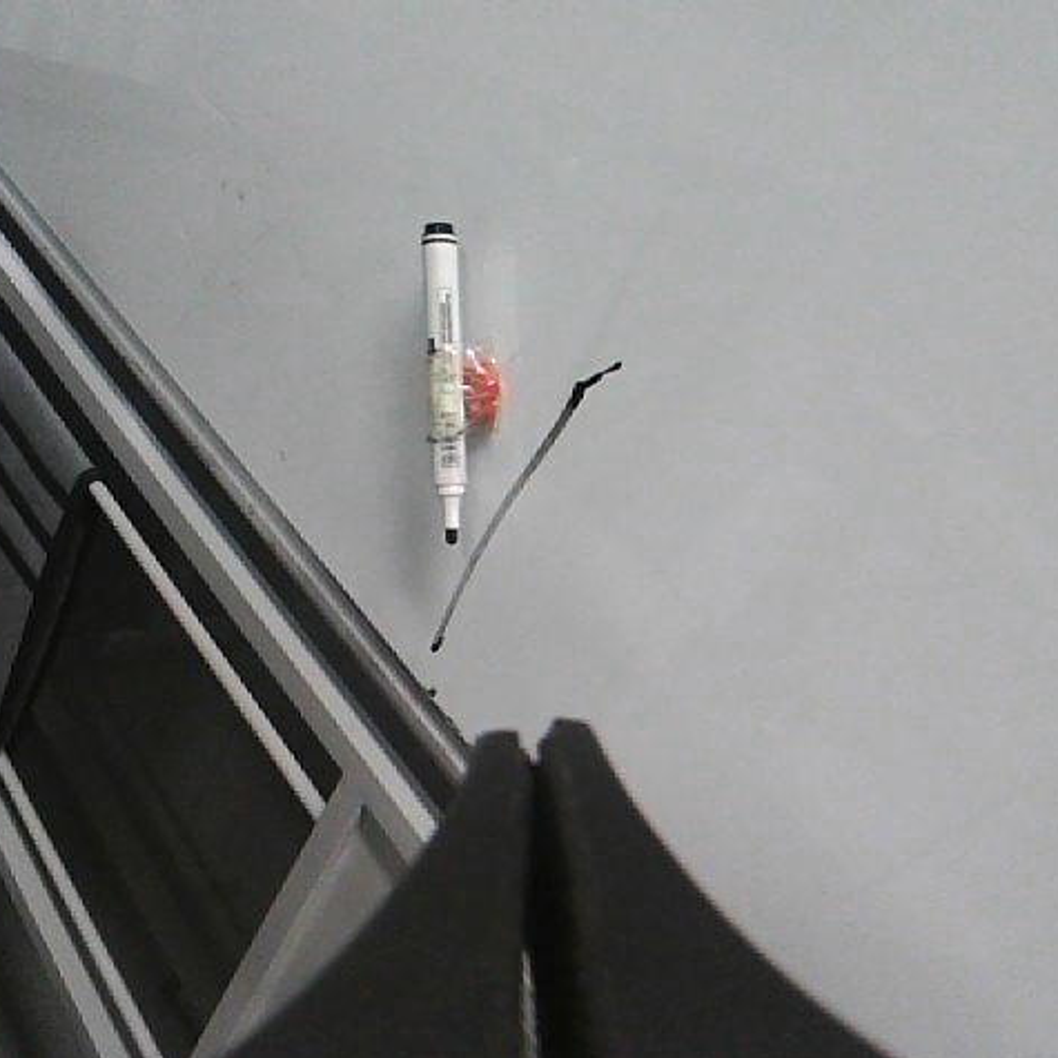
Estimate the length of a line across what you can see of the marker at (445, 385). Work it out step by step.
True size ≈ 13.6 cm
Edges: (438, 223), (453, 541)
Size in the image = sqrt((453 - 438)^2 + (541 - 223)^2) = 318 px
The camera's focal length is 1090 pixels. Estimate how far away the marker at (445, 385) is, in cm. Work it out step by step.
Distance = focal length * true size / size in the image = 1090 * 13.6 / 318 = 46.6 cm
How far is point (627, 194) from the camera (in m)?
0.424
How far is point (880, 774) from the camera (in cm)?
37.1
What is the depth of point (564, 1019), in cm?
8.6
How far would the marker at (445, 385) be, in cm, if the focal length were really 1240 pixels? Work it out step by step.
Distance = focal length * true size / size in the image = 1240 * 13.6 / 318 = 53.0 cm
